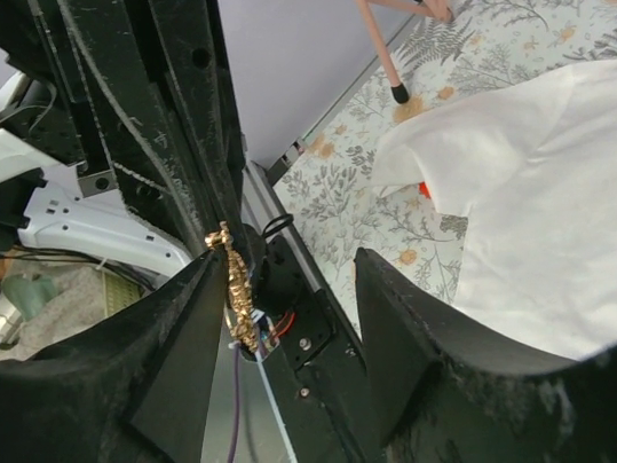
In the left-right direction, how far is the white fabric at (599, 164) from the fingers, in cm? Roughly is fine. Just about 26 centimetres to the right.
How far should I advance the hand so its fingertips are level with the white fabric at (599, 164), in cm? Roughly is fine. 21 centimetres.
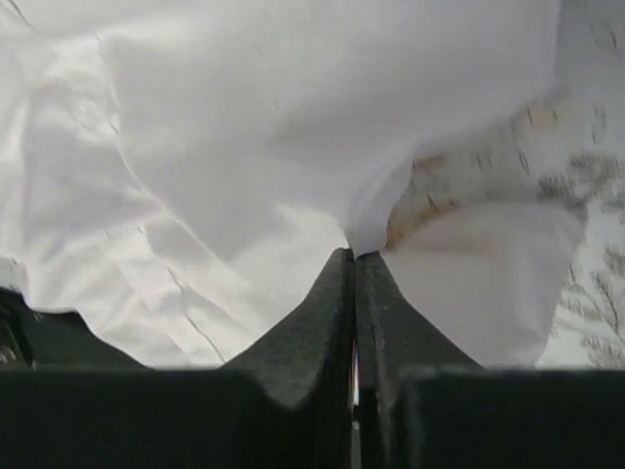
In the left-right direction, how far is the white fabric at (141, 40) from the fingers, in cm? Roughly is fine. Just about 9 centimetres to the left.
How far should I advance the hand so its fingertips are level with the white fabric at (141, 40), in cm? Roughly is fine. 13 centimetres.
